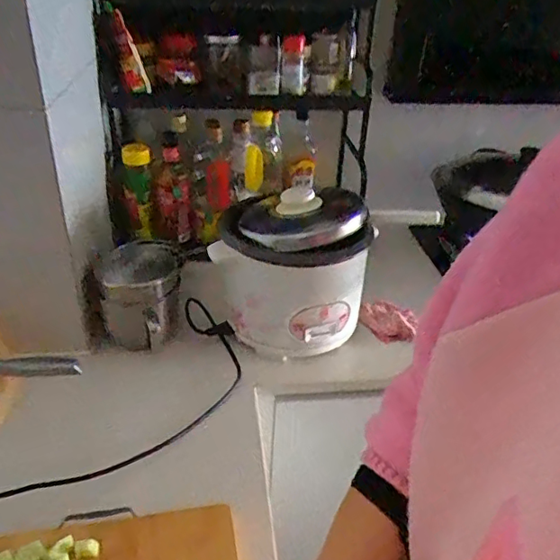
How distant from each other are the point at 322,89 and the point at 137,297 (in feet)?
1.97

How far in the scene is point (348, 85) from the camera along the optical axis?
1.16m

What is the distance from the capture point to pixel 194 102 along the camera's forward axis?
3.699 feet

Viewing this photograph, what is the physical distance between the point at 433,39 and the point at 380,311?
0.59 metres

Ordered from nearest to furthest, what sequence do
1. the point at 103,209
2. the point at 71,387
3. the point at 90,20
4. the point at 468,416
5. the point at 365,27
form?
1. the point at 468,416
2. the point at 71,387
3. the point at 90,20
4. the point at 365,27
5. the point at 103,209

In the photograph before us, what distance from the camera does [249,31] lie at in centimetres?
105.2

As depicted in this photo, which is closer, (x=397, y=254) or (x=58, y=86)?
(x=58, y=86)

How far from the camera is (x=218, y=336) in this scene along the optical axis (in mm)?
894

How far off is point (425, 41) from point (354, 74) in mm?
169

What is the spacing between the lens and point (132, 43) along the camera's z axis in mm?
1023

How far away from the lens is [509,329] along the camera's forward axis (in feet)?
0.88

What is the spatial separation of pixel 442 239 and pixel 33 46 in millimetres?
782

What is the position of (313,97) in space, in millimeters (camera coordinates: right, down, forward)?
(69, -375, 1125)

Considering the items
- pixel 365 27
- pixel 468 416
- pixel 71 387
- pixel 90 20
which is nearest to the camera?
pixel 468 416

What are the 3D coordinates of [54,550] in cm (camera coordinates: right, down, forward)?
(-23.3, 28.0, 56.0)

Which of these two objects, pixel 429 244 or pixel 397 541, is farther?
pixel 429 244

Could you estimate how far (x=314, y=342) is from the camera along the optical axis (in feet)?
2.80

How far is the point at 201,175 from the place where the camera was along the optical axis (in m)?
1.09

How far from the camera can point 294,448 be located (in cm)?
86.0

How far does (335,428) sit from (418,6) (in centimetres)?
82.6

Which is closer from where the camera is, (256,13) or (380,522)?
(380,522)

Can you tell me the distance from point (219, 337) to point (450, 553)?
2.024 ft

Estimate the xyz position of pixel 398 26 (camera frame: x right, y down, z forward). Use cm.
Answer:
(23.4, -50.0, 108.1)
